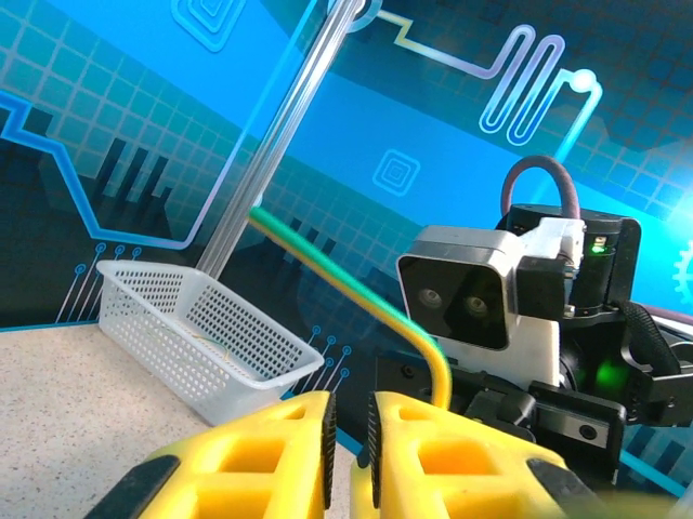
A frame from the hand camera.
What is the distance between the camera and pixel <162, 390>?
0.614 m

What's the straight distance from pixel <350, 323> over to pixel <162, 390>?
0.351 m

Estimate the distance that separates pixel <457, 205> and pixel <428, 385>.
0.627 m

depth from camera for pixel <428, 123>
0.791 m

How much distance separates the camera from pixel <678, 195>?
0.660 m

